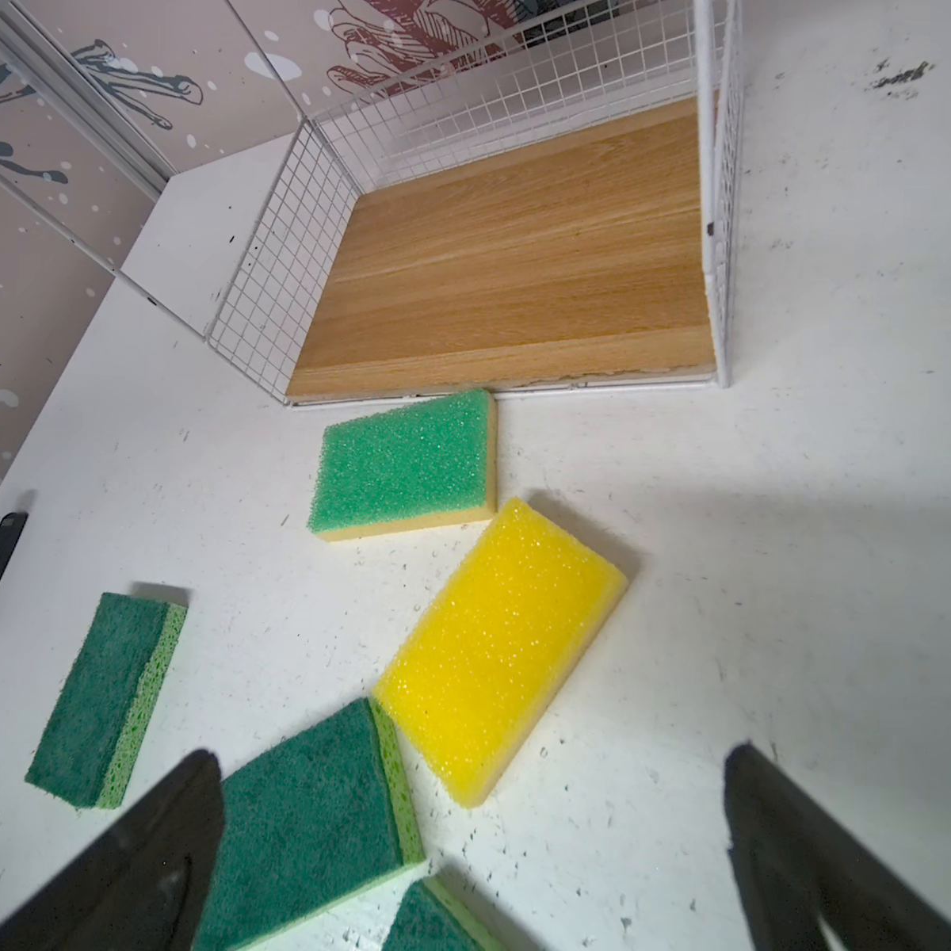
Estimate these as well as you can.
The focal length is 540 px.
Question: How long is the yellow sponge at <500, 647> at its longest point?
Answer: Around 11.3 centimetres, longest side.

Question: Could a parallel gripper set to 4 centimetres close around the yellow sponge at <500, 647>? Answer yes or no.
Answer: no

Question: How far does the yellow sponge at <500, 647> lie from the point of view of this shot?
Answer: The depth is 24.2 centimetres.

